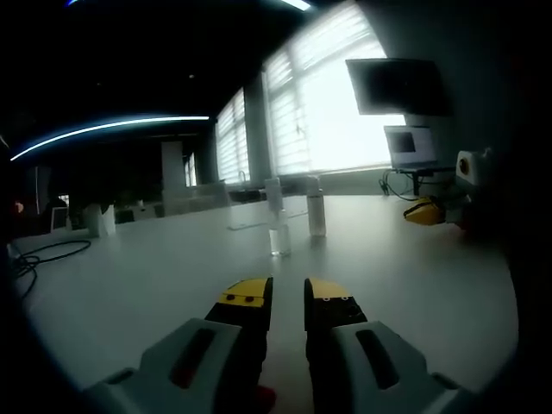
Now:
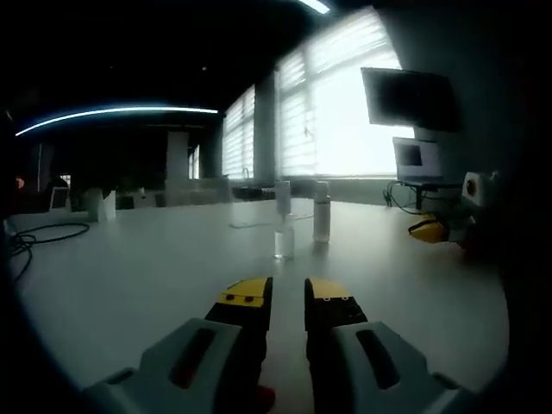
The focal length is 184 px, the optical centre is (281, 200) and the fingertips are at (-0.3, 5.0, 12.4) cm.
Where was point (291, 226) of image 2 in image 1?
[285, 222]
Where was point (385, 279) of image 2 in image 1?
[384, 271]
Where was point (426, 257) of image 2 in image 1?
[426, 242]
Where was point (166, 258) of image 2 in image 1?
[166, 265]
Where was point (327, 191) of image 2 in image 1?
[318, 185]
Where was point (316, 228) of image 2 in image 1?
[311, 223]
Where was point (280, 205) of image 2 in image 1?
[272, 203]
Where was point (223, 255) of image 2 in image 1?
[222, 257]
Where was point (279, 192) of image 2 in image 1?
[270, 190]
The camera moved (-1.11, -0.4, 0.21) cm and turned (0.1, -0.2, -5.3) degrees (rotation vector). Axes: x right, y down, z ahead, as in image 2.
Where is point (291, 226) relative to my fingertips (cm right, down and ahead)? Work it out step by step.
In image 1: (285, 222)
Lens distortion: small
Corrected for the turn = (285, 222) rotated by (-0.1, 0.2, 5.3) degrees = (284, 223)
Disparity in x = 284 - 291 = -7 px, too small to triangulate
Depth by eye: about 28.0 cm
Right of the camera = (x - centre x) * depth / focal length = (291 - 281) * 28.0 / 184 = 1.5 cm
Down from the camera = (y - centre y) * depth / focal length = (226 - 200) * 28.0 / 184 = 4.0 cm
Offset = (right, down, depth) - fingertips = (1.5, 4.0, 28.0) - (-0.3, 5.0, 12.4) = (1.8, -1.0, 15.6) cm
Between the fingers? no
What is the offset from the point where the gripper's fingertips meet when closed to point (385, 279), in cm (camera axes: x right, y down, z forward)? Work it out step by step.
In image 1: (384, 271)
Lens distortion: too large to triangulate
Depth by eye: about 18.9 cm
Right of the camera: about 13.0 cm
Down from the camera: about 9.9 cm
Offset = (right, down, depth) - fingertips = (13.0, 9.9, 18.9) - (-0.3, 5.0, 12.4) = (13.3, 4.9, 6.5) cm
Between the fingers? no
